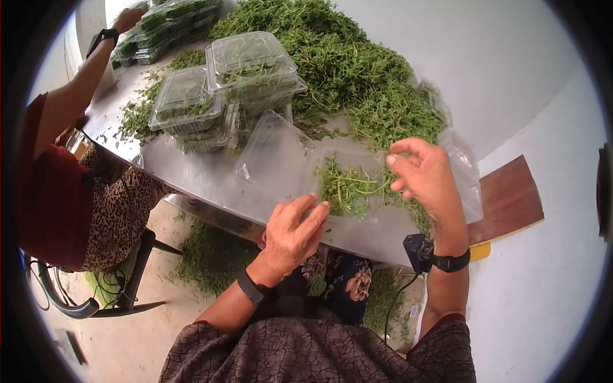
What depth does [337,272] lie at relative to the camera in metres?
0.494

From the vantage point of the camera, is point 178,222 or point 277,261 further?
point 178,222

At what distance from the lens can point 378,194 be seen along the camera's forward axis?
1.212ft

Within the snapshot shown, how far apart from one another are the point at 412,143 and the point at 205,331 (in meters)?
0.394

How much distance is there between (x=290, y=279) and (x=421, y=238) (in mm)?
304

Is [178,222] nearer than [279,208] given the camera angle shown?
No

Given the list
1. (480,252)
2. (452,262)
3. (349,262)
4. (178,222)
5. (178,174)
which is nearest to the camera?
(452,262)

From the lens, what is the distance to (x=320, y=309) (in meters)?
0.404

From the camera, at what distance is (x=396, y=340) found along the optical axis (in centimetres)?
83.1

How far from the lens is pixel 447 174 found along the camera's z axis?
187mm

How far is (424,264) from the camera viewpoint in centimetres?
22.9

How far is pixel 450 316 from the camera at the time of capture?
7.91 inches

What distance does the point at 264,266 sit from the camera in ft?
0.937

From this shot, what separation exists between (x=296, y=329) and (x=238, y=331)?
3.86 inches

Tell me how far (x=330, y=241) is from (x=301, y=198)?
0.096 meters

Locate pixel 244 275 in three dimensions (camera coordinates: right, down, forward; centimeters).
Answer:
(-11.1, 13.4, 28.2)

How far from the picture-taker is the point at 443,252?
206 millimetres

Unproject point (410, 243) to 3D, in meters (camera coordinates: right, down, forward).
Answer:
(0.137, 0.073, 0.248)

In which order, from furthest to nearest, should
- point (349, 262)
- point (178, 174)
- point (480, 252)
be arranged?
point (480, 252) → point (349, 262) → point (178, 174)

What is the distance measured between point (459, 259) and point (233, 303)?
13.23 inches

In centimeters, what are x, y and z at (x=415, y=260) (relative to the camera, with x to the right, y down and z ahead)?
(14.7, 9.8, 24.4)

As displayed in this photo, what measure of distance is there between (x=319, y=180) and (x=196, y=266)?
830 mm
